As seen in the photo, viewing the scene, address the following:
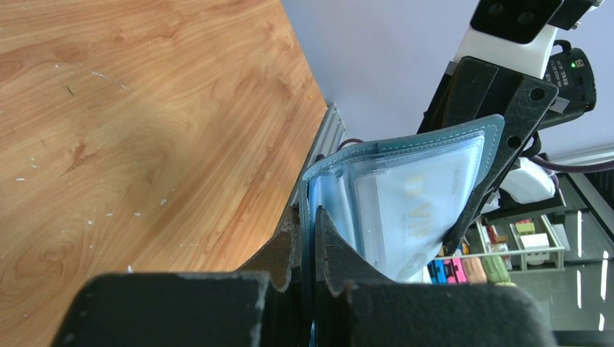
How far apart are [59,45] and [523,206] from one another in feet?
1.975

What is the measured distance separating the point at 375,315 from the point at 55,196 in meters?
0.231

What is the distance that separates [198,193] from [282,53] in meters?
0.339

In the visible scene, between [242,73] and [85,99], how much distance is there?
224 millimetres

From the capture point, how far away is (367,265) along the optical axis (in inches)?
3.20

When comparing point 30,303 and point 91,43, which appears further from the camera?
point 91,43

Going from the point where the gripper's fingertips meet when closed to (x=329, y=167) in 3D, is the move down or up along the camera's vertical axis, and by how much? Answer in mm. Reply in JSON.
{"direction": "up", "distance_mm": 22}

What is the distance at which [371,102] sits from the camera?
72.8cm

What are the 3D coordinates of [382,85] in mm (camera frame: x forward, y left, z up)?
(698, -156, 204)

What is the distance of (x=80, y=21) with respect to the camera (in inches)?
9.08

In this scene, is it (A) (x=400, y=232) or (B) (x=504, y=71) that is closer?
(A) (x=400, y=232)

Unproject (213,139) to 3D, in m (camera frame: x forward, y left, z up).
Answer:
(0.337, 0.106, 0.040)

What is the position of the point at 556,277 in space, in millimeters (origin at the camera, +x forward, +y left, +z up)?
(3830, -3018, -1248)

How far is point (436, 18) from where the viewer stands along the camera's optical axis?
1.963ft

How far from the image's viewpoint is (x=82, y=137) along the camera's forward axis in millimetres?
215

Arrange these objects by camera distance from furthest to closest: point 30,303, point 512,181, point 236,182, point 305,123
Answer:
point 305,123 → point 512,181 → point 236,182 → point 30,303

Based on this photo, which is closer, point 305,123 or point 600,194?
point 305,123

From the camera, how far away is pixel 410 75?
0.673 metres

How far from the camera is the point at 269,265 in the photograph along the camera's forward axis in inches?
3.14

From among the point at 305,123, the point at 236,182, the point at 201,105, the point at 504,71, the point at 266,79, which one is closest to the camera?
the point at 504,71

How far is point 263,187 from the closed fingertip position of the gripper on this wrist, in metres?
0.261

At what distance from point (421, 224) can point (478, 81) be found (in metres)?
0.109

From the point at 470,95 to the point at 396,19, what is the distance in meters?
0.485

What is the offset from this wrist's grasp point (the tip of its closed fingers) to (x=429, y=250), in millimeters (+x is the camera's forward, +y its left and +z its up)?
(28, -67, -25)

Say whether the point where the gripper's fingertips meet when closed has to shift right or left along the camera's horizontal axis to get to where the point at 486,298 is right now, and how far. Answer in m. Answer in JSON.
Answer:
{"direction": "right", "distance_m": 0.020}

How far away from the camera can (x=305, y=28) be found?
0.654 metres

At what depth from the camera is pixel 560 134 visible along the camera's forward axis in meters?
0.666
